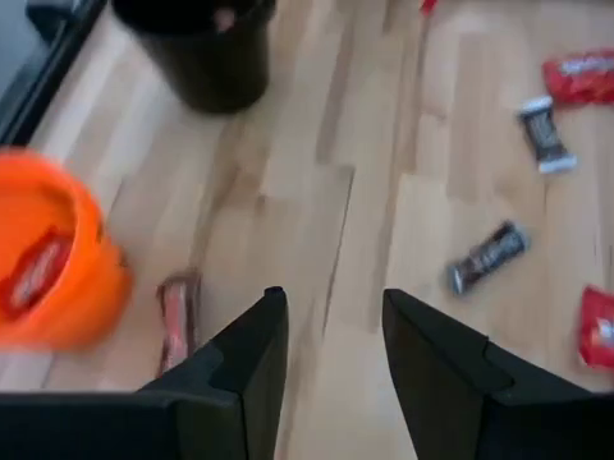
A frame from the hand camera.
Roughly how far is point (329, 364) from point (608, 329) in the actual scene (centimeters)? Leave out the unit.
22
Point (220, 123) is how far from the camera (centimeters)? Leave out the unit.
44
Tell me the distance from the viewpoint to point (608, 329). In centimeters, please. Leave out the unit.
32
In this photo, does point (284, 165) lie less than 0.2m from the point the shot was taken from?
Nope
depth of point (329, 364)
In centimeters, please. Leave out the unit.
33
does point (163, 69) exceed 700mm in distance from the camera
Nope
